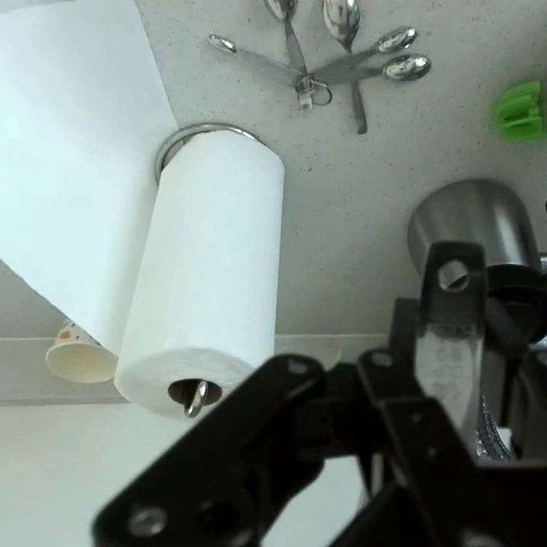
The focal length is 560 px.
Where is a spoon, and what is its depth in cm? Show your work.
Pixel: (407, 67)
Opposite edges: (324, 81), (431, 63)
Apparent size = sqrt((431 - 324)^2 + (81 - 63)^2) = 109 px
Physical size: about 10.9 cm
Distance from the camera = focal length * physical size / apparent size = 560 * 10.9 / 109 = 56.0 cm
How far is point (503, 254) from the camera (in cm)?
61.3
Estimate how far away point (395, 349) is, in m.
0.135
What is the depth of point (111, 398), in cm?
80.1
